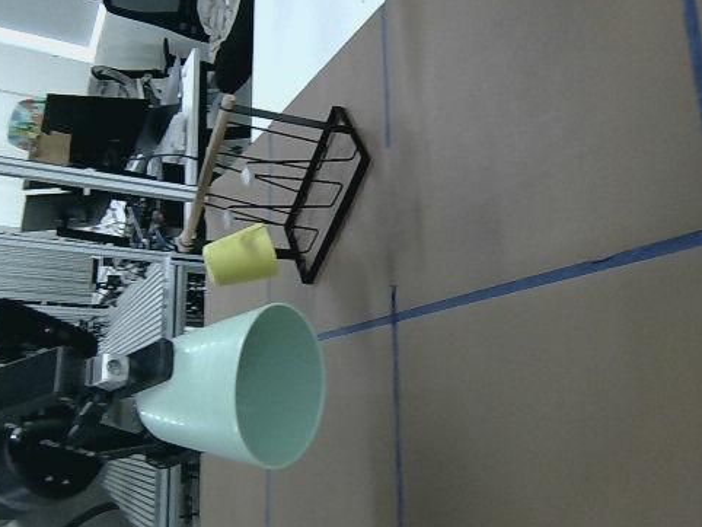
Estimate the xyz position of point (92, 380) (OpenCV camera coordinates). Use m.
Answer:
(-0.148, 0.067, 0.384)

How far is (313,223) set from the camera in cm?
98.3

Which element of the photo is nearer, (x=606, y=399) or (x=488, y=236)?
(x=606, y=399)

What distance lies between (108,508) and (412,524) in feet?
1.00

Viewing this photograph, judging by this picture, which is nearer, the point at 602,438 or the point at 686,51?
the point at 686,51

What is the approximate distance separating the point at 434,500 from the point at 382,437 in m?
0.12

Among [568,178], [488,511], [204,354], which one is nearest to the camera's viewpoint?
[204,354]

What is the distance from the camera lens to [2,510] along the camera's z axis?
1.487 ft

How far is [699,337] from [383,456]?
0.42 metres

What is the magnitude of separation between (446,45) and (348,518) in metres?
0.56

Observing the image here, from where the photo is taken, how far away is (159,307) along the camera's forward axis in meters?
2.09

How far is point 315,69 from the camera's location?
1.30 m

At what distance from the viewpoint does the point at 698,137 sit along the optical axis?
0.44 meters

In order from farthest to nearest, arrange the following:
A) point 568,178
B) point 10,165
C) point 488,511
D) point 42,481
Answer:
point 10,165, point 488,511, point 568,178, point 42,481

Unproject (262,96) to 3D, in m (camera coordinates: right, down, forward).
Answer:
(-0.205, -0.387, 1.571)

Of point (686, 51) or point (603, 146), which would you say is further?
point (603, 146)

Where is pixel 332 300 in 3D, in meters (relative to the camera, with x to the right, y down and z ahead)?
(-0.025, 0.050, 0.907)

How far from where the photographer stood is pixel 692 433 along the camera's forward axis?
42.2 cm

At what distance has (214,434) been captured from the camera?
0.37m

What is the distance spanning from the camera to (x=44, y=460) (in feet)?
1.46

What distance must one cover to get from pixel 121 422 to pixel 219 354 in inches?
3.65

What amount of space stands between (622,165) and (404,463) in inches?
15.39

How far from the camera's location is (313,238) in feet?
3.21
